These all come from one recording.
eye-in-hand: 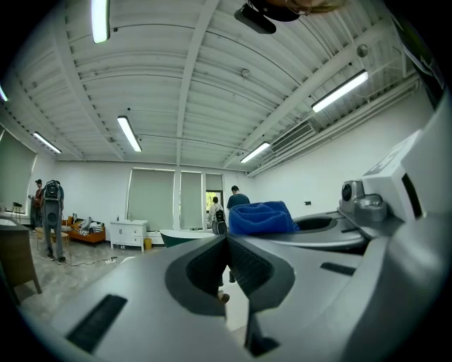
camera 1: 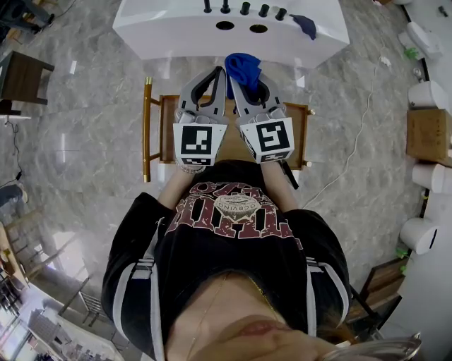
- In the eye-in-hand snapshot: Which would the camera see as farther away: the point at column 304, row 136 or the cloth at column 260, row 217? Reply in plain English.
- Between the point at column 304, row 136 and the cloth at column 260, row 217, the greater distance from the camera belongs to the point at column 304, row 136.
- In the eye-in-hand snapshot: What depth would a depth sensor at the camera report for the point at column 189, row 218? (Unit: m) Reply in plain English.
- Seen from the camera, the point at column 189, row 218 lies at a depth of 3.58 m.
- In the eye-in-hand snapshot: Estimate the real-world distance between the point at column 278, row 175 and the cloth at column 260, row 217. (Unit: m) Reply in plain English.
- As the crow flies, the point at column 278, row 175 to the cloth at column 260, row 217 is 4.15 m.
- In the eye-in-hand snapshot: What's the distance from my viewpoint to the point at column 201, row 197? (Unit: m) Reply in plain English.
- Along the camera's viewing axis, the point at column 201, row 197 is 3.95 m out.
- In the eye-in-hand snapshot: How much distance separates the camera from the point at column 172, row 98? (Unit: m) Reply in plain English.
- The point at column 172, row 98 is at a depth of 1.45 m.
